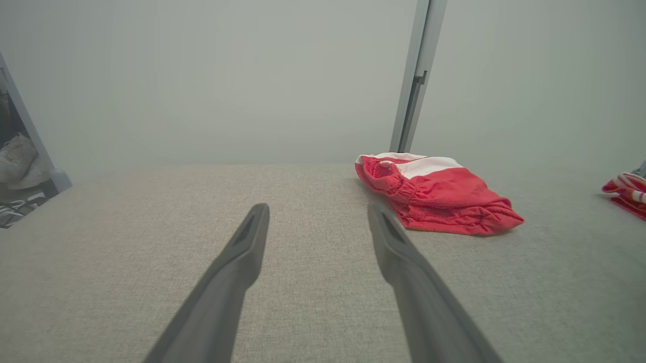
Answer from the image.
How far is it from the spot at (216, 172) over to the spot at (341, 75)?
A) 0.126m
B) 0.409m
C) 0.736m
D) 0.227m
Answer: B)
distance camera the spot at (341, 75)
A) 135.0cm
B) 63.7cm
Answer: B)
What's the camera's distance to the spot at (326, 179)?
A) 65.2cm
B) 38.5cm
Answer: B)
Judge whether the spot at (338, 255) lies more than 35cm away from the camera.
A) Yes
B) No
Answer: B)
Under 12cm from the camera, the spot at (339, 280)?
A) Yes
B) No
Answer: B)
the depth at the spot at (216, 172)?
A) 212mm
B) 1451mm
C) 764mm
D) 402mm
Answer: D)
